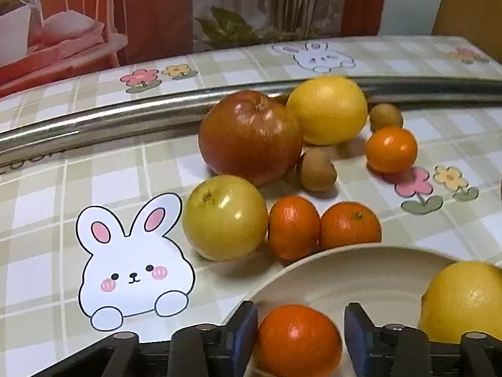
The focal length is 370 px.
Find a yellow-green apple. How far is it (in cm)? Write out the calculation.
Position in the image: (224, 217)
Edges: (225, 175), (225, 262)
Apparent size = 262 - 175 = 87 px
True size ≈ 4.6 cm
Depth = focal length · true size / apparent size = 370 · 4.6 / 87 = 19.6 cm
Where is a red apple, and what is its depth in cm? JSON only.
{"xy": [251, 138], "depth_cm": 22.0}
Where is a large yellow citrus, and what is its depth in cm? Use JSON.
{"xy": [476, 306], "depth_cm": 15.0}
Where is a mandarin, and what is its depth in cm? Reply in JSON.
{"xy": [299, 343], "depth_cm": 13.6}
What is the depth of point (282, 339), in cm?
13.8
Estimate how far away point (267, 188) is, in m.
0.253
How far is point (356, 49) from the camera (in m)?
0.434
